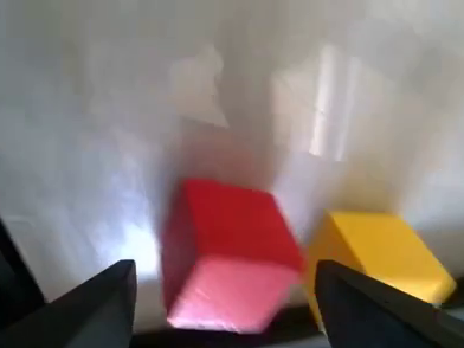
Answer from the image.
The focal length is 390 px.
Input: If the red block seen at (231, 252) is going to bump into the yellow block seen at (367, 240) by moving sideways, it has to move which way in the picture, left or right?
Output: Right
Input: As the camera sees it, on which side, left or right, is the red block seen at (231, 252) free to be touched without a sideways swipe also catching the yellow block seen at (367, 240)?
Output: Left
